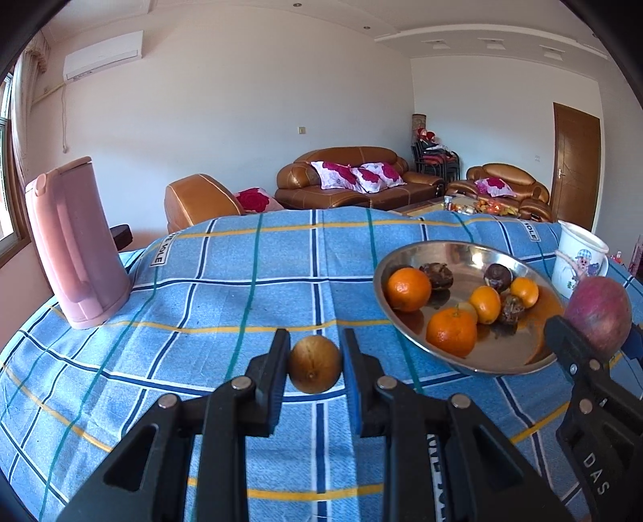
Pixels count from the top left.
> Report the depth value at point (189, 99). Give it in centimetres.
About 167 centimetres.
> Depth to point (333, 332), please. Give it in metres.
About 0.23 metres.
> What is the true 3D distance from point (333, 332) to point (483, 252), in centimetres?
About 24 centimetres.
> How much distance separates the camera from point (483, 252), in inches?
About 11 inches.
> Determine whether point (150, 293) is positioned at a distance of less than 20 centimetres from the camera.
No.
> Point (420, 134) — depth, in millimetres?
About 3312 millimetres.
